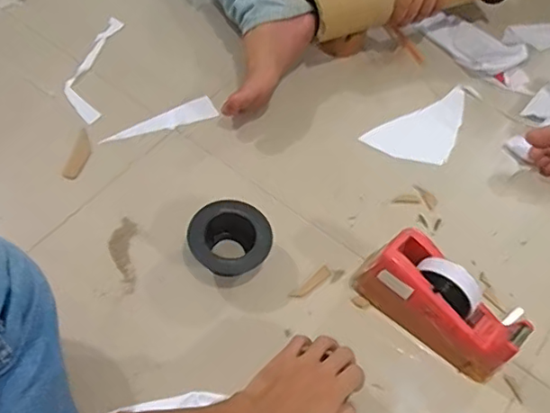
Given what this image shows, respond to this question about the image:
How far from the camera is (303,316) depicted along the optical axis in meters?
0.72

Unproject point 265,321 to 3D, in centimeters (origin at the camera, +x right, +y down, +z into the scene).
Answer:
(-1.4, 15.0, 71.4)

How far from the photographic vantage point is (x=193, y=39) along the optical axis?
98.1 centimetres

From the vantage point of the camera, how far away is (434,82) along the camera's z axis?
99.6 centimetres

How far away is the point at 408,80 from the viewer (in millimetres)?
993

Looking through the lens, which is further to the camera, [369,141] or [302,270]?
[369,141]

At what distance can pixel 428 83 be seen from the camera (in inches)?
39.07

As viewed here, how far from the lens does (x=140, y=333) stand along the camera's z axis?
0.69 m

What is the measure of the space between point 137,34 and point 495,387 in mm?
793

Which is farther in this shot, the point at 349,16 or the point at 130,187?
the point at 349,16

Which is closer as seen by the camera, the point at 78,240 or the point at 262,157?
the point at 78,240

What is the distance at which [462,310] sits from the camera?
2.203 ft

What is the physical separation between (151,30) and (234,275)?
1.681ft

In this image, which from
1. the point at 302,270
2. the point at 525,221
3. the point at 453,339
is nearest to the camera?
the point at 453,339

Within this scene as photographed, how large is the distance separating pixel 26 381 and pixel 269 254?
35.6 centimetres

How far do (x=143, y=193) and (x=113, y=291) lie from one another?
159 millimetres

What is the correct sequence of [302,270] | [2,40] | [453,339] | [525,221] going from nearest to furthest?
[453,339]
[302,270]
[525,221]
[2,40]

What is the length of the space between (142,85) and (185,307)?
40.9 centimetres

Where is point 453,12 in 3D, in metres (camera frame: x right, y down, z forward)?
(0.321, -0.352, 1.067)

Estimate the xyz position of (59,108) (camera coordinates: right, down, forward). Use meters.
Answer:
(-0.410, -0.186, 1.037)

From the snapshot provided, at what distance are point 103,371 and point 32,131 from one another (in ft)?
1.83

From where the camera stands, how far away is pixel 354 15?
923 mm

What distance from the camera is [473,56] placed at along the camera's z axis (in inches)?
40.82
